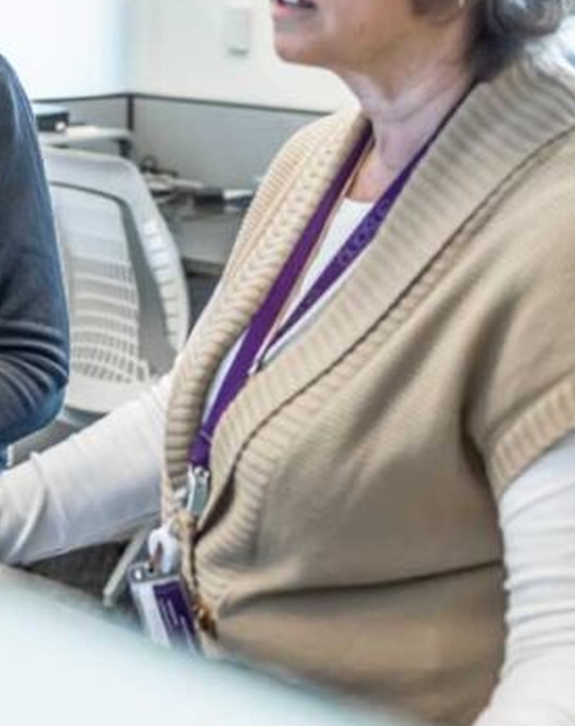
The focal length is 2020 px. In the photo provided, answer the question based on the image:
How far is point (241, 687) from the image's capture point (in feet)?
1.55

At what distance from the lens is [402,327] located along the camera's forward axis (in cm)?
114

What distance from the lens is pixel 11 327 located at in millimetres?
1660

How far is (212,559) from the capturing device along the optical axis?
3.98ft

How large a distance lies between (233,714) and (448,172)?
0.75 metres

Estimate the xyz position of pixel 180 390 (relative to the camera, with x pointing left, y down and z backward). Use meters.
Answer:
(0.07, 0.02, -1.28)

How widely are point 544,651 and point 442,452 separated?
0.13m

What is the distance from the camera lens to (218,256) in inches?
163

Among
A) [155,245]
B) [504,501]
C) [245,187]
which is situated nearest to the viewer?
[504,501]

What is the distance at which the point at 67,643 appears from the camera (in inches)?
19.1

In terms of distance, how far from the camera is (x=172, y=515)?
1.27 metres

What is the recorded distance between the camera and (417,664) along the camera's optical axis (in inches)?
45.0

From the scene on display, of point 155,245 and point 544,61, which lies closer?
point 544,61

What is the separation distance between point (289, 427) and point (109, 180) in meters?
2.43

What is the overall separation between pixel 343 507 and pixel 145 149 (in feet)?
11.9

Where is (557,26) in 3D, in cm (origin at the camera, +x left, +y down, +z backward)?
(-17, -21, -124)

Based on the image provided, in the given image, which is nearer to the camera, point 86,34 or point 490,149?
point 490,149

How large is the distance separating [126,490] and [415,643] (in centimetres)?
28

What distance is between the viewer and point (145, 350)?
11.9 ft

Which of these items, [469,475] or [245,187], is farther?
[245,187]

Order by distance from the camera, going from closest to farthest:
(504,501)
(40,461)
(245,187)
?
(504,501)
(40,461)
(245,187)

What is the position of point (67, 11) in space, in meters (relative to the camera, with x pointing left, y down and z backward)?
(0.51, -0.81, -4.63)

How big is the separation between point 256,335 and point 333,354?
0.10 metres
